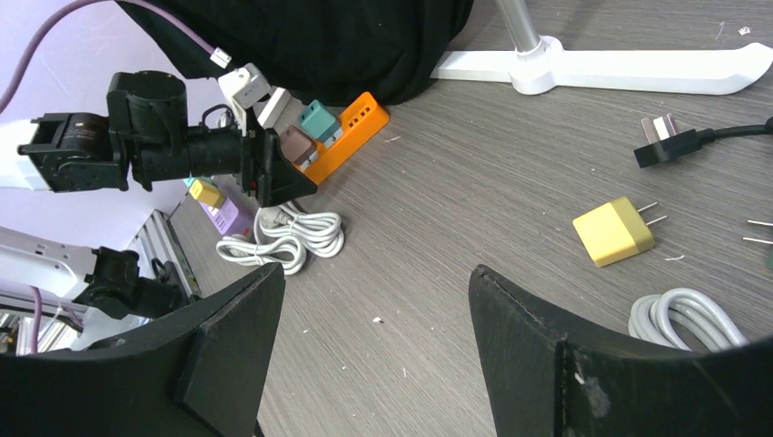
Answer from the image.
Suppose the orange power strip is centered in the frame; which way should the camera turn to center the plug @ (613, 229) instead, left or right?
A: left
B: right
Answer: B
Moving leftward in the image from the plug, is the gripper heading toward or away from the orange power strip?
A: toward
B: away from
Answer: A
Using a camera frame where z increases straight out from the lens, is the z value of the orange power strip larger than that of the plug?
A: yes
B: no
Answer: A
